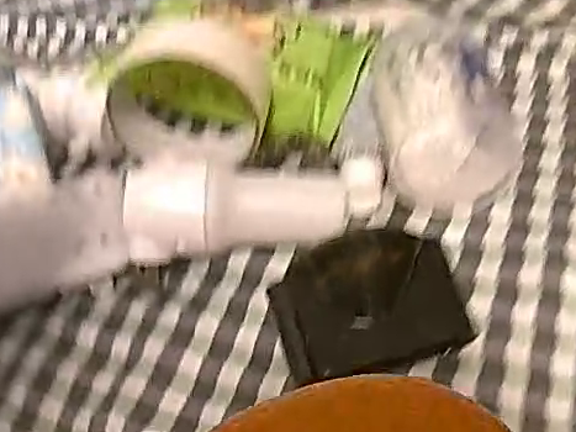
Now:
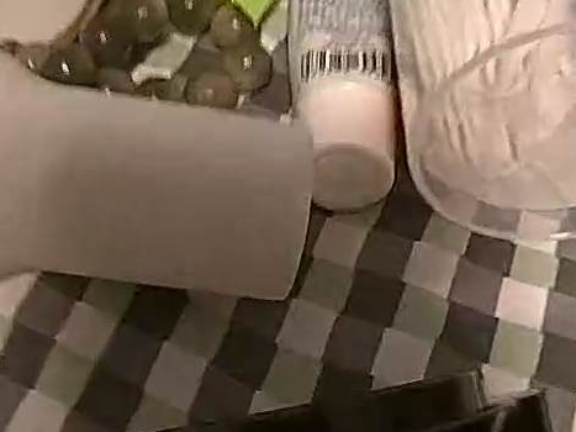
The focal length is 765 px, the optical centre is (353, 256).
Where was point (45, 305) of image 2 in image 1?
[256, 262]
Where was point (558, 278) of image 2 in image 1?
[468, 224]
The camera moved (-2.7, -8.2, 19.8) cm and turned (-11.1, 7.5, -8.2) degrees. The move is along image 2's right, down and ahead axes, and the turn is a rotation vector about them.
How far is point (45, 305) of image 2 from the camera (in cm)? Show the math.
Same point in image 1: (256, 262)
Lens distortion: too large to triangulate
Estimated depth ≈ 13.4 cm
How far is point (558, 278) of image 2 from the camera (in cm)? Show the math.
Same point in image 1: (468, 224)
Lens distortion: small
Corrected for the turn = (468, 224) rotated by (11.1, -7.5, 8.2) degrees = (383, 84)
Shift in y = 84 - 278 = -194 px
Pixels from centre = 84 - 256 = -172 px
Depth = (focal length · move down - pixels from centre · move ahead) / shift = (765 · (-8.2) - (-172) · 19.8) / (-194) = (-6273 - (-3405.6)) / (-194) = -2867.4 / (-194) = 14.8 cm
